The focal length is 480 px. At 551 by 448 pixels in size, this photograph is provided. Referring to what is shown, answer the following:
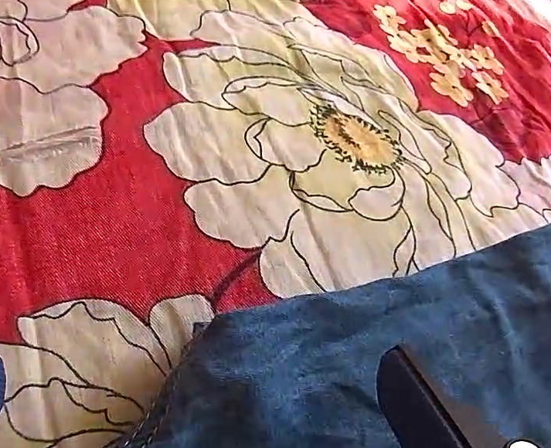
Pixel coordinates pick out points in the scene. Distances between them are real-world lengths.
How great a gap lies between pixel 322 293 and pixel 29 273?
90mm

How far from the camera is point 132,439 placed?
0.339 ft

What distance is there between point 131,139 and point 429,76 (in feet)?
0.602

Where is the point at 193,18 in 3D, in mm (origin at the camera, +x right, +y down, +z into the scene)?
(-38, -102, 219)

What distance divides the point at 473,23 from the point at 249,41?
200 mm

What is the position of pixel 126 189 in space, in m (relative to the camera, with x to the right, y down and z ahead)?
(-0.050, -0.012, 0.155)

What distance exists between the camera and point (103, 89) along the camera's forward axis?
0.175 metres

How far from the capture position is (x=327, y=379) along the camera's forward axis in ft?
0.411

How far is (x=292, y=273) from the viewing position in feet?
0.518

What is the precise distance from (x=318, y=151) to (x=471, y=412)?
129 millimetres

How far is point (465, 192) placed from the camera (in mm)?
207

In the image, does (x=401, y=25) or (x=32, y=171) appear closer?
(x=32, y=171)

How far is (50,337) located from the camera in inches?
4.89

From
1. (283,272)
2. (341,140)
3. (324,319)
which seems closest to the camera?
(324,319)

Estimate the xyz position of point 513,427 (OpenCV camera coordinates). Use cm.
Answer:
(8.4, 6.8, 13.8)

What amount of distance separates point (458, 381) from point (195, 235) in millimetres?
100

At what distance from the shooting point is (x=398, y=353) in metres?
0.103

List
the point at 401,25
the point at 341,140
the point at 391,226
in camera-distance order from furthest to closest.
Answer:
the point at 401,25 → the point at 341,140 → the point at 391,226

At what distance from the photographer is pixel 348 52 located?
24.5 centimetres

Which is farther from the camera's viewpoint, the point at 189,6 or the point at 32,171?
the point at 189,6

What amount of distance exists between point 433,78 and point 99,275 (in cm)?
21.9

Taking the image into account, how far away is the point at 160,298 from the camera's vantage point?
141 millimetres
